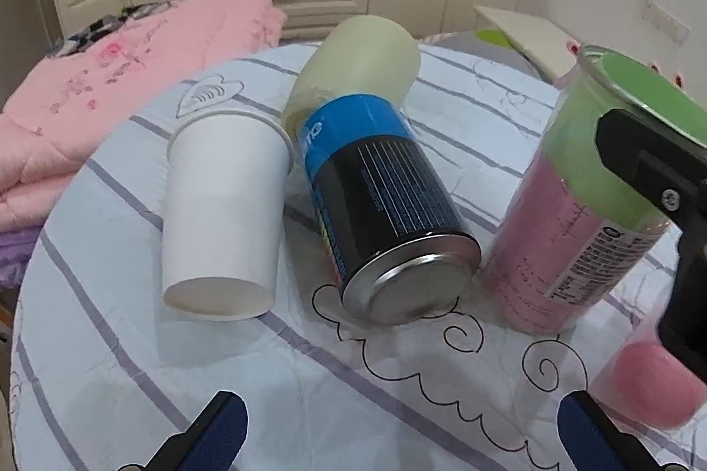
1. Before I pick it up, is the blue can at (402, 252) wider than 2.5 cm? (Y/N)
Y.
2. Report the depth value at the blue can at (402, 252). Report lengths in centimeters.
14.0
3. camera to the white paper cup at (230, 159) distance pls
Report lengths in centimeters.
15.0
